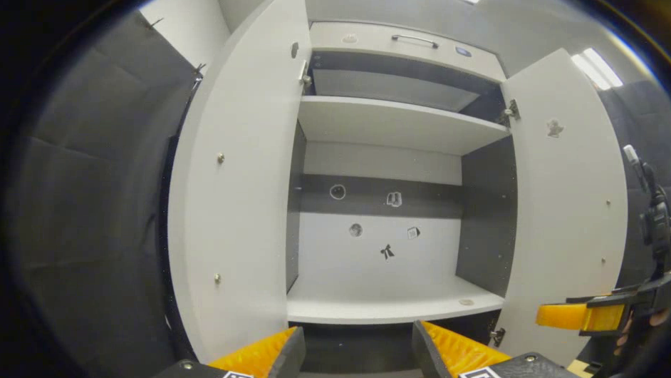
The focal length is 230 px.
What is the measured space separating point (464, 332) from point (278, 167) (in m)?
0.662

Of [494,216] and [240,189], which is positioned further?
[494,216]

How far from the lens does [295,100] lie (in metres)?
0.375

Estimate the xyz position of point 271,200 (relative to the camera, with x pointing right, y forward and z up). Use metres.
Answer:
(-0.084, 0.287, -0.016)

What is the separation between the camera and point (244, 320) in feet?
0.563

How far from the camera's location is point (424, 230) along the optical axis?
2.006 feet

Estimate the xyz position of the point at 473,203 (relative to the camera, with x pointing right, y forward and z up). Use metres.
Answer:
(0.390, 0.561, -0.038)

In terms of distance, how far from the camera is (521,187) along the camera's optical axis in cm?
37.0

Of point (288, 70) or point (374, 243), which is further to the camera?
point (374, 243)

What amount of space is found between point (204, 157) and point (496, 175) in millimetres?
590

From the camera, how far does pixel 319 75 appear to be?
0.557m

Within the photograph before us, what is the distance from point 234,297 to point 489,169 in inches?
24.46

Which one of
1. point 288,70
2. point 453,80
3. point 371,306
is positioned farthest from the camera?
point 453,80

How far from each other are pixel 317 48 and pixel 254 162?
1.336 ft

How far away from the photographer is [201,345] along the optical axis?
0.098m

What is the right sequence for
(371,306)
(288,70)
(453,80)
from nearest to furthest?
(288,70), (371,306), (453,80)

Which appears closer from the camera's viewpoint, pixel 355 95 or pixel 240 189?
pixel 240 189

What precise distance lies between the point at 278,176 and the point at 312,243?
13.13 inches

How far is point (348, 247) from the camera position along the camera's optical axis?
595 millimetres

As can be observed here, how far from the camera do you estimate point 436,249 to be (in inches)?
23.82

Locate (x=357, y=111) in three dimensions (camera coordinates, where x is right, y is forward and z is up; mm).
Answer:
(45, 457, 187)

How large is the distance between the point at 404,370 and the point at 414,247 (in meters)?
0.389

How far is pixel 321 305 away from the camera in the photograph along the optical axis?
38.1 cm
